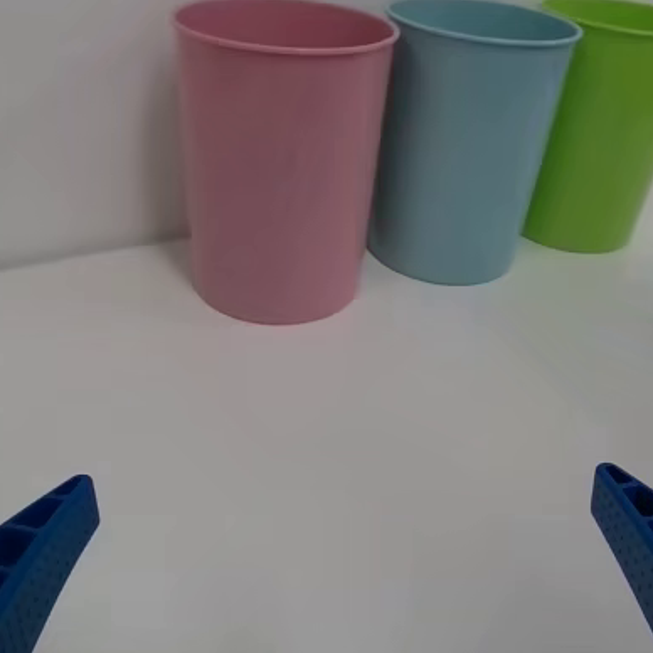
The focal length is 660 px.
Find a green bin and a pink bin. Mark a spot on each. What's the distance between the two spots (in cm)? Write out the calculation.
Green bin: pixel (613, 125), depth ≈ 61.7 cm
Pink bin: pixel (278, 167), depth ≈ 47.0 cm
Offset in the image plane ≈ 30.5 cm
Depth offset = 61.7 - 47.0 = 14.7 cm
Distance = √(offset in the image plane² + depth offset²) = √(30.5² + 14.7²) = 33.9 cm
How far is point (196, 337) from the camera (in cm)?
53.0
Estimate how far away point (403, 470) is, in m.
0.430
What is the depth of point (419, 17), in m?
0.603
